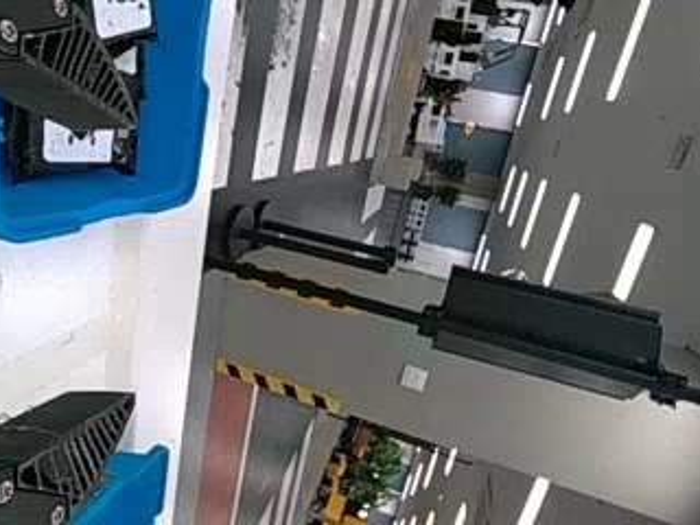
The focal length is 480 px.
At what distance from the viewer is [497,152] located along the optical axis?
12.433m

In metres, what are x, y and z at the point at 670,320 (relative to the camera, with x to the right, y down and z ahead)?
(2.104, 0.384, 3.311)

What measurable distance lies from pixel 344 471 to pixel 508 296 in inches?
380.97

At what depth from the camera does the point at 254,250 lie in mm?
2968

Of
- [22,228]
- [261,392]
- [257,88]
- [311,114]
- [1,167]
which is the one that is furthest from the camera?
[261,392]

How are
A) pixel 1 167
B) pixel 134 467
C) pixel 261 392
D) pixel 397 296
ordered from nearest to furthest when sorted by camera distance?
pixel 1 167 → pixel 134 467 → pixel 397 296 → pixel 261 392

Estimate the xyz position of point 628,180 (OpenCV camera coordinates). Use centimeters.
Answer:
(261.4, -77.6, 469.1)

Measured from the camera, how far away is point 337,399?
271.4 centimetres

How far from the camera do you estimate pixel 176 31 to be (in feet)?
1.392

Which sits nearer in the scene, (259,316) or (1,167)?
(1,167)

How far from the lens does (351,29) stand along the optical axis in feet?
12.745

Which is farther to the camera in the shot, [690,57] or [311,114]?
[690,57]

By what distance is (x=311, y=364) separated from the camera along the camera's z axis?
2.705m

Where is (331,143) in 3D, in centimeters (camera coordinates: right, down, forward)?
(-17.6, -106.5, 422.2)

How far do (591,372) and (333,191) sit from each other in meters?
3.521

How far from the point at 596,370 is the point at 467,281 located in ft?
1.652

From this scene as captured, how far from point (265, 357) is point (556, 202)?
5691 mm

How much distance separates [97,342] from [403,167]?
7132 millimetres

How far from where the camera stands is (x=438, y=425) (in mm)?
2630

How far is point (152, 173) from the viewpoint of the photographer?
0.451 metres

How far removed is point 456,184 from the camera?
1286.9cm

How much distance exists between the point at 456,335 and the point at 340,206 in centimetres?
363.2

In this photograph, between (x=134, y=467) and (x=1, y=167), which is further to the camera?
(x=134, y=467)
